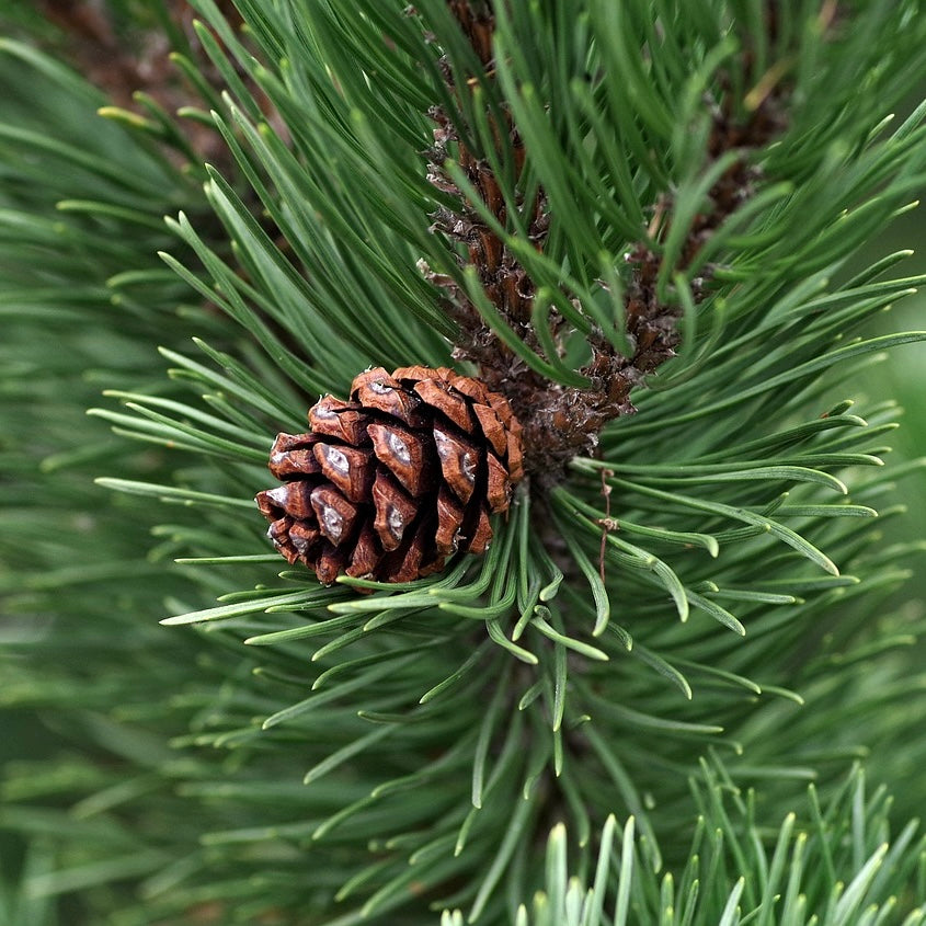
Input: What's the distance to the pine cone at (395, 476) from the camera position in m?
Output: 0.235 metres
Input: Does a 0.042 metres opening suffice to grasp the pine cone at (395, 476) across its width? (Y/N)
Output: Y
